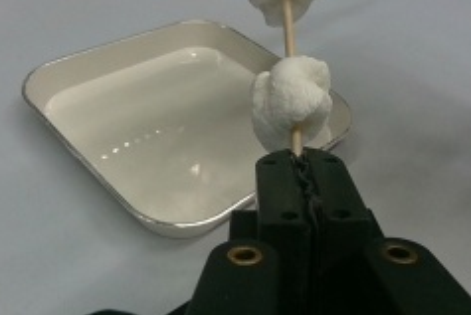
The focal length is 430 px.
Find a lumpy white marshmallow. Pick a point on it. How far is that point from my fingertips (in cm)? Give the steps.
Where the fingertips would meet: pixel (292, 201), depth ~ 11.4 cm
Lumpy white marshmallow: pixel (289, 104), depth ~ 11.9 cm
Forward = object depth - fingertip depth = 11.9 - 11.4 = 0.5 cm
Right of the fingertips ~ 0.0 cm
Down from the fingertips ~ -2.6 cm
Distance = sqrt(forward**2 + right**2 + down**2) = sqrt(0.5**2 + 0.0**2 + (-2.6)**2) = 2.6 cm
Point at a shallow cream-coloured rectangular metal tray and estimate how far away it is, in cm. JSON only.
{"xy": [84, 62], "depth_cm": 26.8}
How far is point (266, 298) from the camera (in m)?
0.062
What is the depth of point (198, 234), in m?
0.200
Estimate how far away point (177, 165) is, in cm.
23.4
